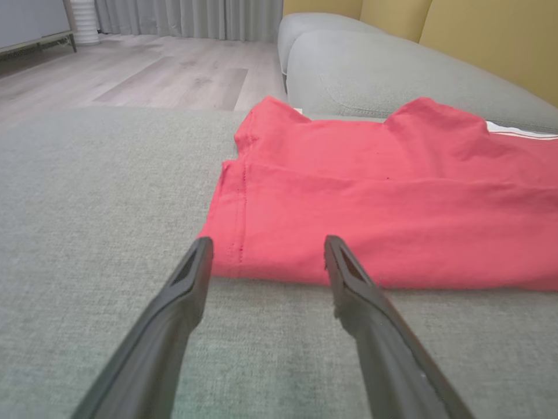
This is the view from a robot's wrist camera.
Of the yellow backrest at column 535, row 52 and the surface at column 387, row 201, the one farther from the camera is the yellow backrest at column 535, row 52.
In this photo, of the shirt at column 389, row 233 and the surface at column 47, row 24, the one closer to the camera is the shirt at column 389, row 233.
Comparing the surface at column 491, row 220 and the surface at column 228, row 321, the more distant object is the surface at column 491, row 220.
Between the surface at column 457, row 81 and the surface at column 170, row 130, the one that comes first in depth is the surface at column 170, row 130.
Judging by eye, the surface at column 178, row 29 is 314 cm from the camera.
